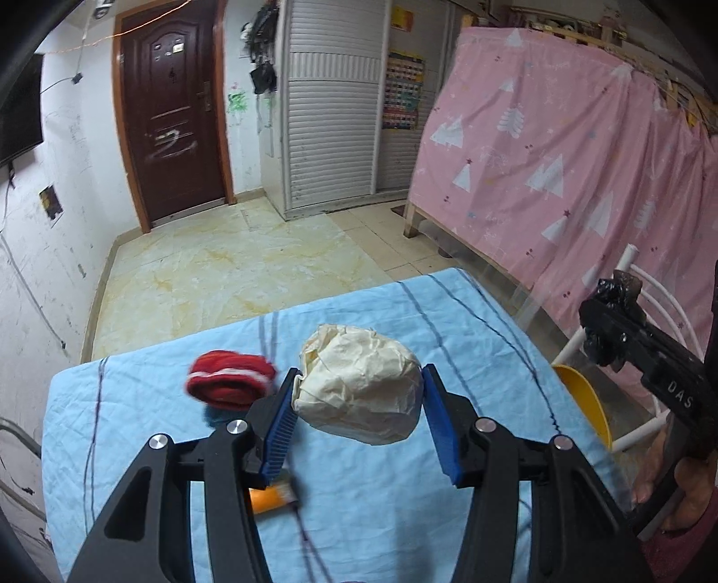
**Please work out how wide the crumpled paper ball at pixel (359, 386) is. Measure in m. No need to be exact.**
0.05 metres.

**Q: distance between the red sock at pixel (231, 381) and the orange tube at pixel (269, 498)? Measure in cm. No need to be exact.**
9 centimetres.

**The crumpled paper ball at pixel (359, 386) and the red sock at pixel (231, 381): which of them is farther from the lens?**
The red sock.

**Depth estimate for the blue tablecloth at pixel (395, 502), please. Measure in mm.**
161 millimetres.

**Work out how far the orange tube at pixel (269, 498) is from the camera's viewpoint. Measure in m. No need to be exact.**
0.14 metres.

